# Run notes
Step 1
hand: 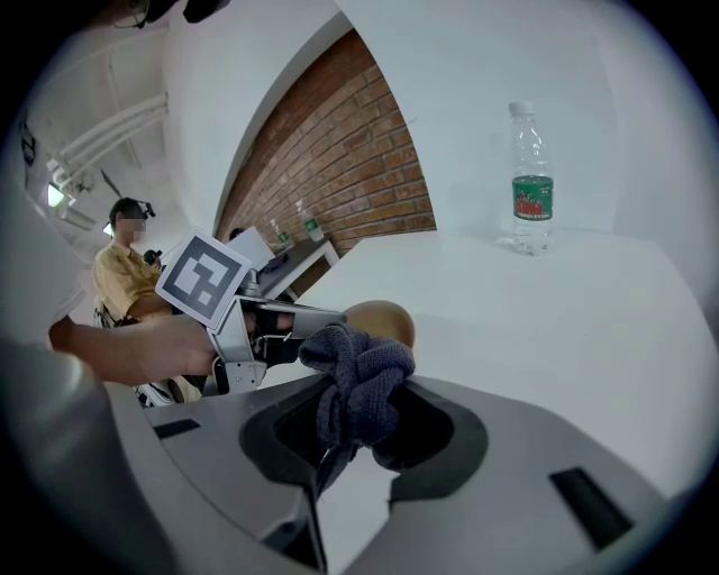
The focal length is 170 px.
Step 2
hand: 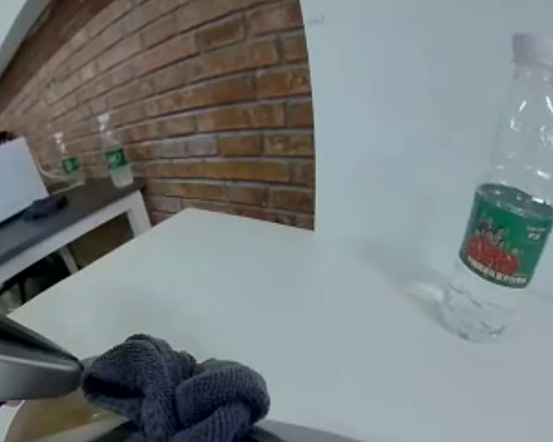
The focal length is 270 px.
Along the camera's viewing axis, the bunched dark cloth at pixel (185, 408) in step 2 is 2.8 in out.
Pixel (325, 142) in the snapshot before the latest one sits 20.7 in from the camera.
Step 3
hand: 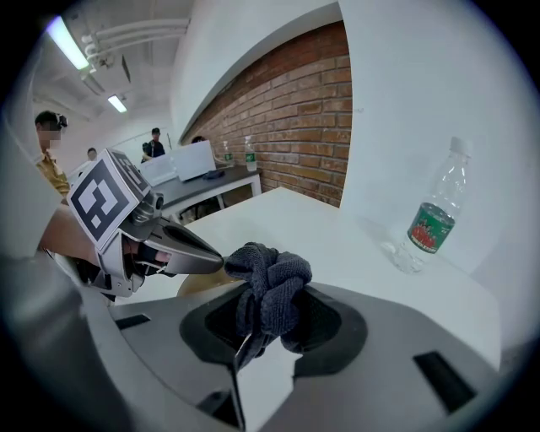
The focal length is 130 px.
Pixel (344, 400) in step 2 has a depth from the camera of 6.8 in.
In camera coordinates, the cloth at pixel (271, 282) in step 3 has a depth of 3.3 in.
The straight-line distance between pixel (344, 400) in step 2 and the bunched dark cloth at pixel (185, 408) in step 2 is 5.7 in.
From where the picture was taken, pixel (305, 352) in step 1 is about 4.0 in away.
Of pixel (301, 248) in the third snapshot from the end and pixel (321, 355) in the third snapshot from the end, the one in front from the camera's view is pixel (321, 355) in the third snapshot from the end.
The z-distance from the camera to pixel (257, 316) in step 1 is 5.5 in.
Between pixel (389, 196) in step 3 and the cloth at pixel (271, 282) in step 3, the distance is 11.9 in.
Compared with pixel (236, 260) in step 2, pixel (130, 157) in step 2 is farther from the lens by 17.9 in.
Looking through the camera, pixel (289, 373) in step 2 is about 7.6 in away.
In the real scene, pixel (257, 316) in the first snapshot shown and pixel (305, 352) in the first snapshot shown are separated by 2.8 in, point to point.
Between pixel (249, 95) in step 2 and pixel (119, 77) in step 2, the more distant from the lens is pixel (119, 77) in step 2.
